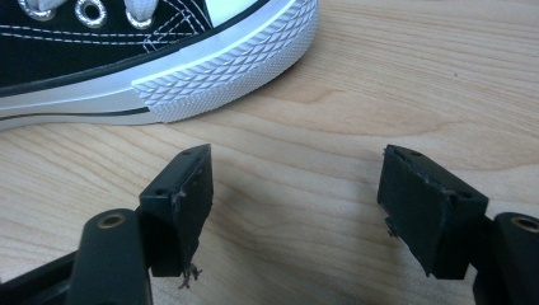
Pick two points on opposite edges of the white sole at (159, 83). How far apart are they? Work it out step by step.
True span ≈ 13.3 cm
Edges: (57, 121), (315, 28)
Span in the image = √((315 − 57)² + (121 − 28)²) = 274 px
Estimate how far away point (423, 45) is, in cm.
15.0
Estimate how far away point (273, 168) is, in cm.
11.8
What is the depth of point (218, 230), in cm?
10.5
